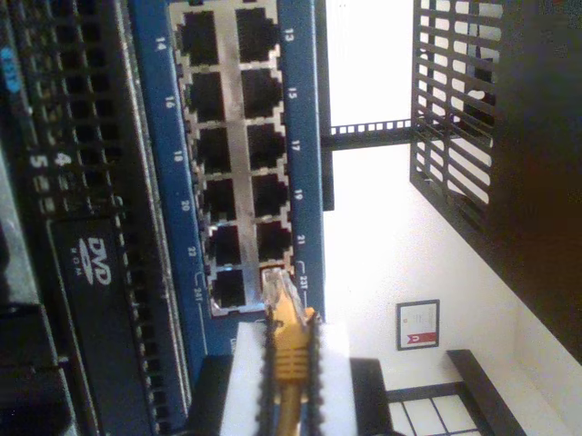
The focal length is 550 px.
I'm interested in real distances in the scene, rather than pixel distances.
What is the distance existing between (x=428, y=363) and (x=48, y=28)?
3.372 m

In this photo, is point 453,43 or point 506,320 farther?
point 506,320

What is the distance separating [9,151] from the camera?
0.130 metres

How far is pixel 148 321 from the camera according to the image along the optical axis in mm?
153

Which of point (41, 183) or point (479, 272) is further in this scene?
point (479, 272)

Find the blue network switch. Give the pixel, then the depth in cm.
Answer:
[300, 136], 15.0 cm

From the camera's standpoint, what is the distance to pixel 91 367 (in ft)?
0.512

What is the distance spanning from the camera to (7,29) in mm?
120

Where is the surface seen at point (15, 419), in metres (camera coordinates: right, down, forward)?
(-0.080, 0.058, 0.158)

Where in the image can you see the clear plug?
(275, 289)

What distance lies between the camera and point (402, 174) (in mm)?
2848

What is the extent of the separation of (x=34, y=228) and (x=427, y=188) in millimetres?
456

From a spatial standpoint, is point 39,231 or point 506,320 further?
point 506,320

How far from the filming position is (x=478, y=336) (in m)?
3.164

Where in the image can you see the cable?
(289,355)

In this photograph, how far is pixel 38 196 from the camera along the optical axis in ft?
0.446

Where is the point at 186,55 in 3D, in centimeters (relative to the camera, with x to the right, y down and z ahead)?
(-2.7, -4.0, 13.8)

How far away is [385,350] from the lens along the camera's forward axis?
3.237 metres

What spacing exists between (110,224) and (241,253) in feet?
0.124

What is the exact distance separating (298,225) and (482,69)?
29.5 centimetres
